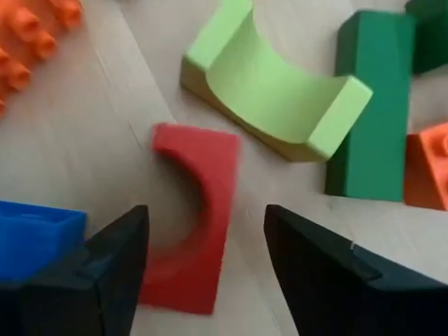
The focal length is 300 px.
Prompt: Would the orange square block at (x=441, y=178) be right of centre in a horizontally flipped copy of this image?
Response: no

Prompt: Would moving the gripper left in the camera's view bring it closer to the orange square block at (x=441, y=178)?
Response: no

